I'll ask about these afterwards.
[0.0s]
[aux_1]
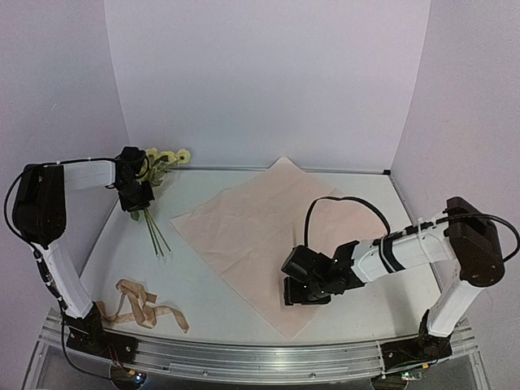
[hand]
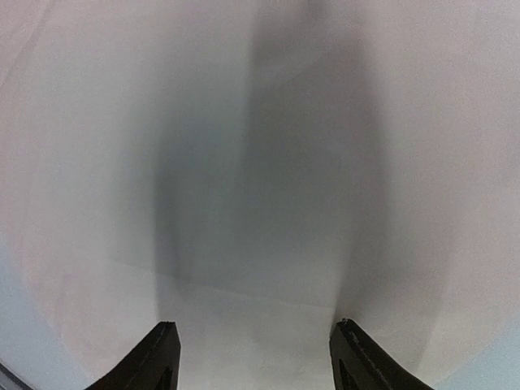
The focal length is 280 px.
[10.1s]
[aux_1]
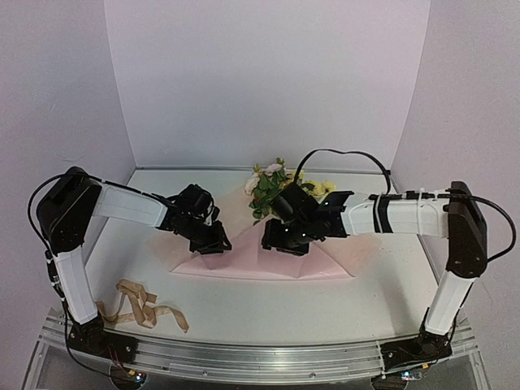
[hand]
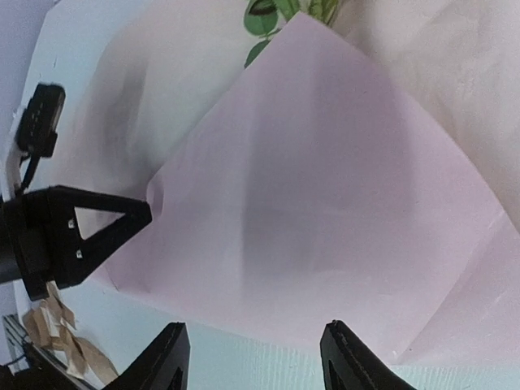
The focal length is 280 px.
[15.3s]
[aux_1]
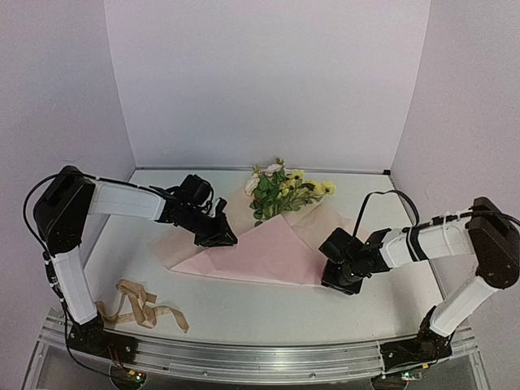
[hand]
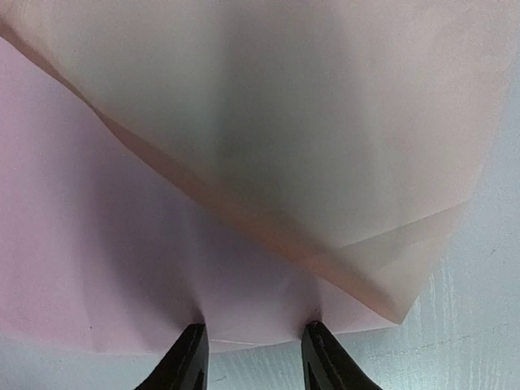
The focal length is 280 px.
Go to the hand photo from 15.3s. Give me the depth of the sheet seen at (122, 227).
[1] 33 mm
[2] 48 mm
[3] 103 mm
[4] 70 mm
3
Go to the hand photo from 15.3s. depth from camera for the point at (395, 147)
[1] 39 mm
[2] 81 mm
2
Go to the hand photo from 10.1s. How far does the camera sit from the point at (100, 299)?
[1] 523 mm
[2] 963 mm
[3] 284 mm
3
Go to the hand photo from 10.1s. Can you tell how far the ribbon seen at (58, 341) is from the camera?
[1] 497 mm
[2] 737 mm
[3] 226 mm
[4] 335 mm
4
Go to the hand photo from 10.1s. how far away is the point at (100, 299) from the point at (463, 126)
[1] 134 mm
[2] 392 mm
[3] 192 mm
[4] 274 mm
2
